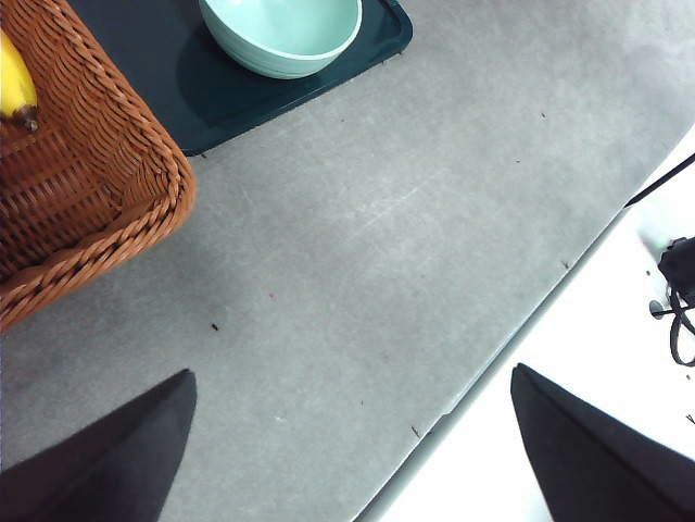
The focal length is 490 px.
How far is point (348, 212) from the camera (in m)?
0.38
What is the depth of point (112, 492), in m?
0.09
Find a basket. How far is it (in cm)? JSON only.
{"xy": [98, 185], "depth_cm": 30.9}
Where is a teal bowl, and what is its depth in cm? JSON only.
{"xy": [280, 38], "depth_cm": 40.5}
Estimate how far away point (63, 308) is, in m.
0.29
